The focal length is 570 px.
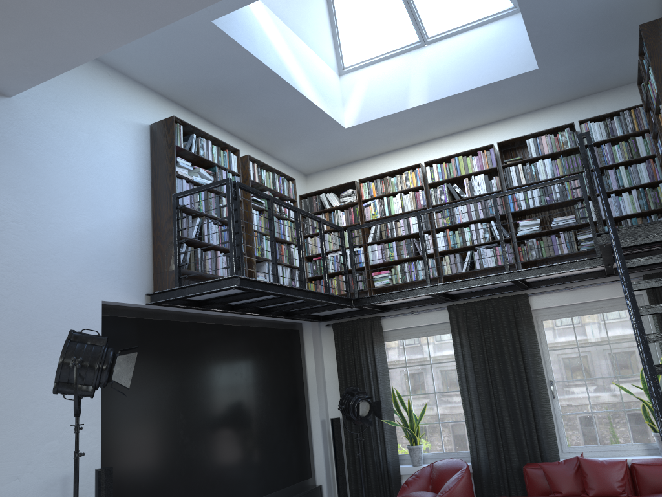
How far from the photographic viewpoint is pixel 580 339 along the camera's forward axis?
6319 millimetres

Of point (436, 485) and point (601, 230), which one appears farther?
point (436, 485)

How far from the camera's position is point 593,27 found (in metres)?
5.28

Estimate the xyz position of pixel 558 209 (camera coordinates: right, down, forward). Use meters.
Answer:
(2.60, -0.18, 6.54)

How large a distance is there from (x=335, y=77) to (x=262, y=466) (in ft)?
14.7

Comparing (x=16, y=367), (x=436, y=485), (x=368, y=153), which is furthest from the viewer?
(x=368, y=153)

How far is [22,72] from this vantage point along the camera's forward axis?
3846 millimetres

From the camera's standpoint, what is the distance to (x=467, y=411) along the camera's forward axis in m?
6.49

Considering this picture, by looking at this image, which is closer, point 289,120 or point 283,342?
point 289,120

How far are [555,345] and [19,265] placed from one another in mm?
5383

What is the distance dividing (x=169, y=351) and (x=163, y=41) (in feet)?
8.89

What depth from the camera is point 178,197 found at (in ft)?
16.4

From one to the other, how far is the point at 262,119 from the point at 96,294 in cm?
280

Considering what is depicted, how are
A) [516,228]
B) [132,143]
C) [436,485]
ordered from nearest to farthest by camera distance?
[132,143], [436,485], [516,228]

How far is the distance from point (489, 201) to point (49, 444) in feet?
16.4

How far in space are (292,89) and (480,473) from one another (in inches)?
180

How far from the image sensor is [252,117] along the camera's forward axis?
6319mm

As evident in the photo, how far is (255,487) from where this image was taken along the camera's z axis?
5.88 metres

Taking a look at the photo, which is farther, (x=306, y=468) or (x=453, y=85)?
(x=306, y=468)

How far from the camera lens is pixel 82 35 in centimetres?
354

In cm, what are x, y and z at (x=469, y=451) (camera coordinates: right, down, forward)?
(159, 260, 660)

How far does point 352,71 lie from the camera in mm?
6941

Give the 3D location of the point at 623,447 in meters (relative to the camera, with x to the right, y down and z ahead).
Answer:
(3.02, 2.29, 5.91)
